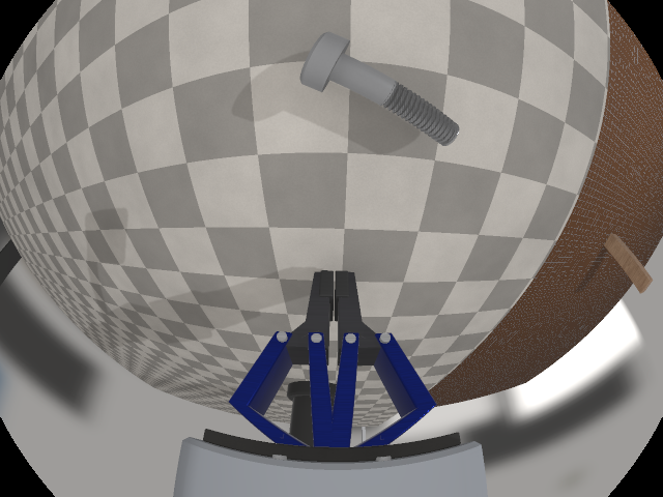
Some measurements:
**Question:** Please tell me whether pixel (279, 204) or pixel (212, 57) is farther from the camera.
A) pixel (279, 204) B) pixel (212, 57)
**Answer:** A

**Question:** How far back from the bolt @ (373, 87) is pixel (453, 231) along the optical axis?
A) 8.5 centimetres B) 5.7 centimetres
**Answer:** B

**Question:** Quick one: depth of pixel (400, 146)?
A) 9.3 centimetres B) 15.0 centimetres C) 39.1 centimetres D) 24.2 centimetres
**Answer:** A

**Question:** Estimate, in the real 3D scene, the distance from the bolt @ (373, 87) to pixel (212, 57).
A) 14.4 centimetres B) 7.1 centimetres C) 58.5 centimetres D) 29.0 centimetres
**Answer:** B

